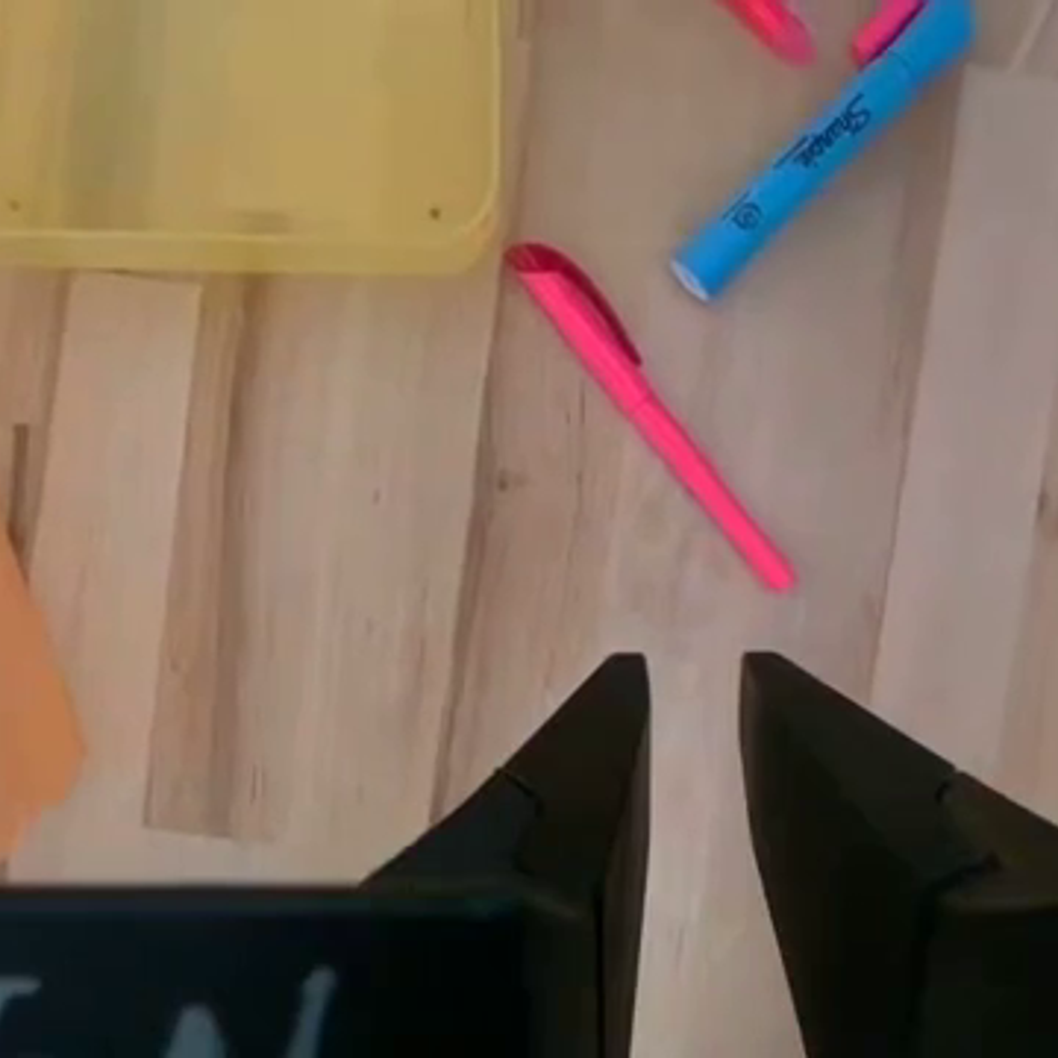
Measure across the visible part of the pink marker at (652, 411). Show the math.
Actual size ≈ 13.9 cm
Edge pixels: (526, 242), (787, 590)
Apparent size = √((787 − 526)² + (590 − 242)²) = 435 px
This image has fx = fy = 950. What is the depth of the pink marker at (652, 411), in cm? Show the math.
Distance = focal length × actual size ÷ apparent size = 950 × 13.9 ÷ 435 = 30.4 cm
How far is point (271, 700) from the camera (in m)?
0.308
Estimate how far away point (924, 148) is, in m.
0.308
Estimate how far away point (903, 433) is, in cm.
31.2
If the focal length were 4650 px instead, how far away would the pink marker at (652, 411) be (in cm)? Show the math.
Distance = focal length × actual size ÷ apparent size = 4650 × 13.9 ÷ 435 = 148.6 cm
